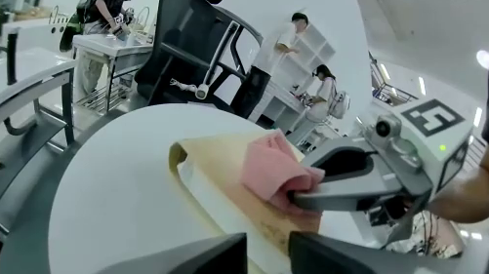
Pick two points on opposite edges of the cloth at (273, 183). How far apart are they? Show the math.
Actual span ≈ 4.6 cm
Opposite edges: (262, 199), (295, 157)
Span in pixels = √((295 − 262)² + (199 − 157)²) = 53 px
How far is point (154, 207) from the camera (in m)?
0.115
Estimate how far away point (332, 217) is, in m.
0.304
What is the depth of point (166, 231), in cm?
10.8
